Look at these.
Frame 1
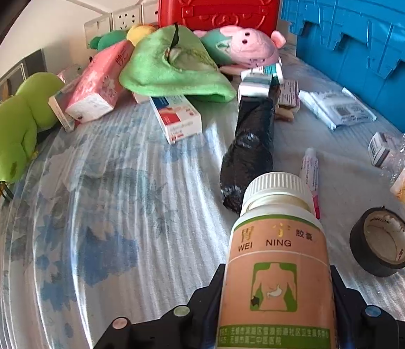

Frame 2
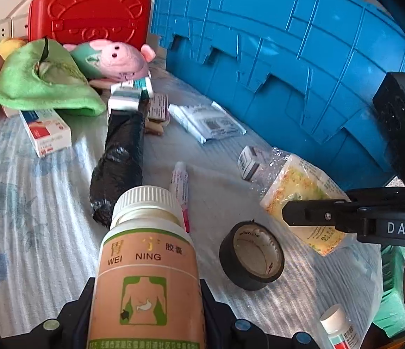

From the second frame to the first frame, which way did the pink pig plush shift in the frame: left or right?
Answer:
right
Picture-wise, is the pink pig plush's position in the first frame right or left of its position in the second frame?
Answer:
right
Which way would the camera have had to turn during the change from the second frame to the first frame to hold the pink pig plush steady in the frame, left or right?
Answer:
right
